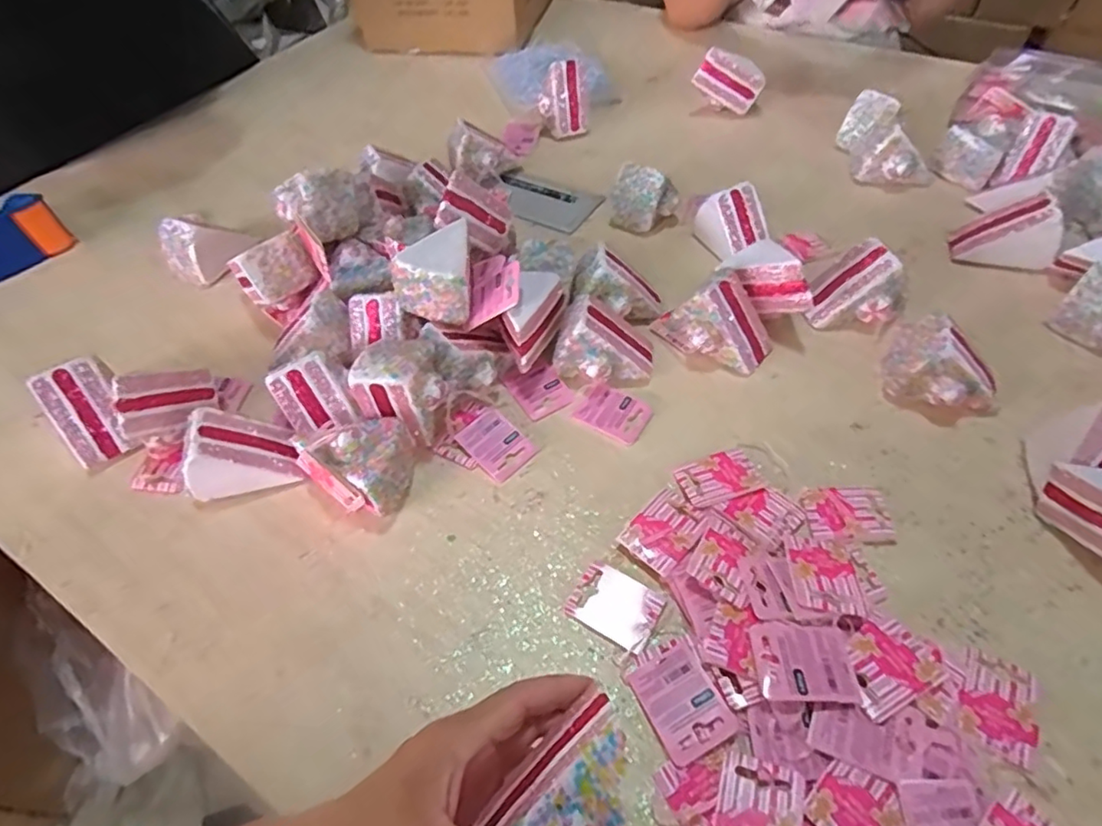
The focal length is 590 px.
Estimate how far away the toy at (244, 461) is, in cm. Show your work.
Edges: (182, 474), (305, 474)
Actual size ≈ 9.9 cm
Size in the image = 305 − 182 = 123 px
Distance = focal length × actual size / size in the image = 590 × 9.9 / 123 = 47.5 cm
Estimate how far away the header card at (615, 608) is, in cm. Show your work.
Edges: (578, 583), (654, 628)
Actual size ≈ 6.2 cm
Size in the image = √((654 − 578)² + (628 − 583)²) = 88 px
Distance = focal length × actual size / size in the image = 590 × 6.2 / 88 = 41.6 cm
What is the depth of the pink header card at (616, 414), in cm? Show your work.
Edges: (580, 398), (643, 430)
Actual size ≈ 6.2 cm
Size in the image = √((643 − 580)² + (430 − 398)²) = 71 px
Distance = focal length × actual size / size in the image = 590 × 6.2 / 71 = 51.5 cm
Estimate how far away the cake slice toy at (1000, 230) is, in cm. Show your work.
Edges: (950, 257), (1063, 216)
Actual size ≈ 12.0 cm
Size in the image = √((1063 − 950)² + (257 − 216)²) = 120 px
Distance = focal length × actual size / size in the image = 590 × 12.0 / 120 = 59.0 cm
